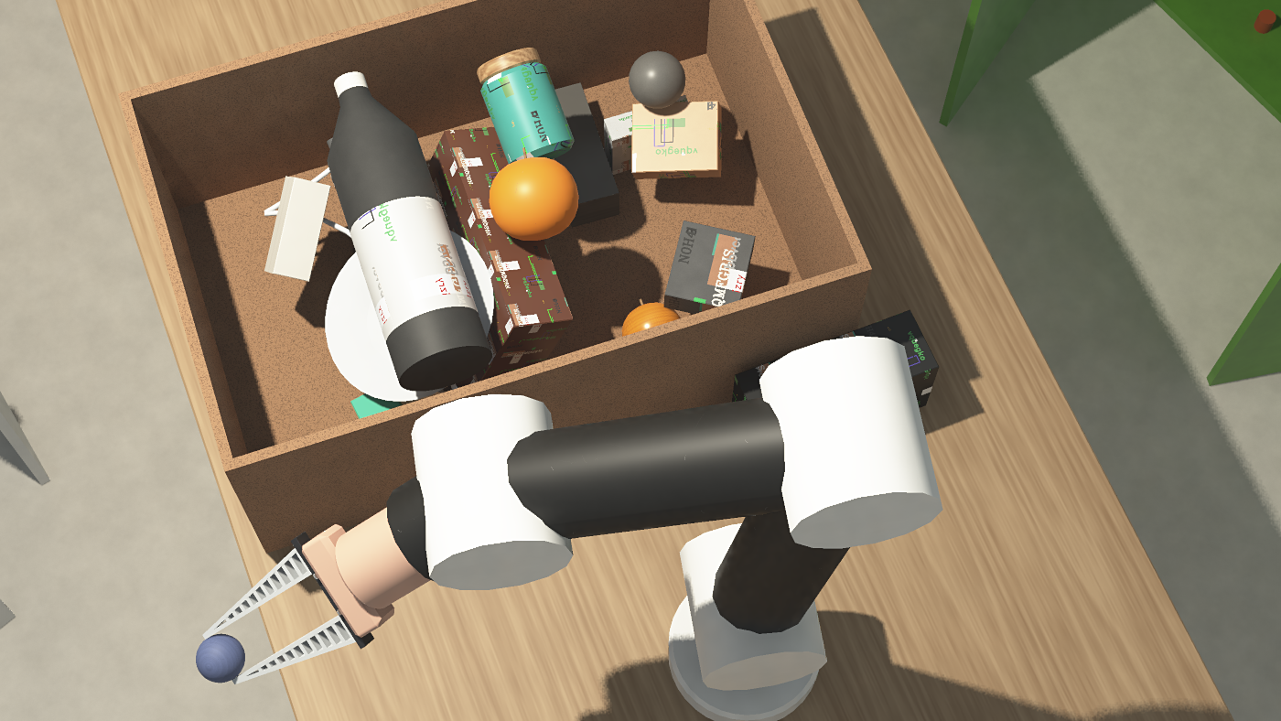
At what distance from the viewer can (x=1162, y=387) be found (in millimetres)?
3021

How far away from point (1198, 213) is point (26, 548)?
5.951ft

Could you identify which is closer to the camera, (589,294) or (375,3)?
(589,294)

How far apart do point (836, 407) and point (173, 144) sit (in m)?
0.87

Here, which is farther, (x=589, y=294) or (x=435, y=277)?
(x=589, y=294)

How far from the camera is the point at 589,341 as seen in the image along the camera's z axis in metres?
2.05

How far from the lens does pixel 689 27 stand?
2131 mm

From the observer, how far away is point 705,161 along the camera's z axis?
2035 millimetres

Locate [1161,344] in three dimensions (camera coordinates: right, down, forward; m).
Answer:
(0.777, -0.024, 3.050)

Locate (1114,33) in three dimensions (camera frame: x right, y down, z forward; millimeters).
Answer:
(758, -524, 3271)

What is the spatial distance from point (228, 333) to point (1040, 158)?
1556 mm

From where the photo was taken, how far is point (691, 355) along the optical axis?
6.169ft

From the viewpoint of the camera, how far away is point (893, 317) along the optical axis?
1.96 m

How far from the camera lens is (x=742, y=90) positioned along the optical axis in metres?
2.08

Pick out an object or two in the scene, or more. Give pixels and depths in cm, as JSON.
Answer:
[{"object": "block", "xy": [297, 228], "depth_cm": 195.1}, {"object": "ball", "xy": [220, 658], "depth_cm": 165.4}]

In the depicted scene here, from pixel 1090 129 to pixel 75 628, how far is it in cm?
170.0

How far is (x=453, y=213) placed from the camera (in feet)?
6.43

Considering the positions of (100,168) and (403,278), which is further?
(100,168)
